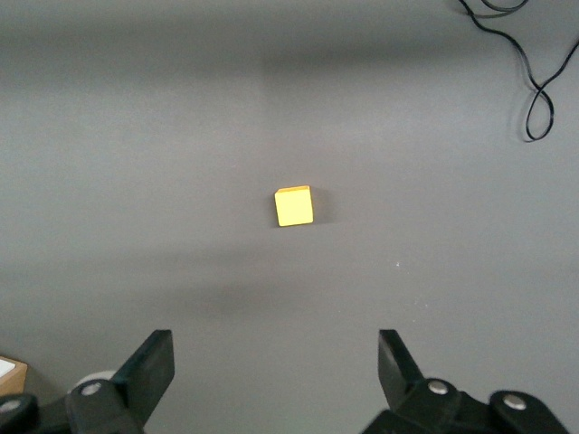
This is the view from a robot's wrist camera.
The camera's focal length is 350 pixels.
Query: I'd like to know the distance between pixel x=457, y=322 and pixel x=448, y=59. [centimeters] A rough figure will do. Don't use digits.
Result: forty-two centimetres
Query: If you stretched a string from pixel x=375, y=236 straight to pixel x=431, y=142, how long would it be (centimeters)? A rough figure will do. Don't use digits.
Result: seventeen centimetres
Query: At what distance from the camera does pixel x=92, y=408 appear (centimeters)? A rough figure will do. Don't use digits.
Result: ten centimetres
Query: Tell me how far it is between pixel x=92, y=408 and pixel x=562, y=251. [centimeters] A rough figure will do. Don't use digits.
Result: sixty-six centimetres
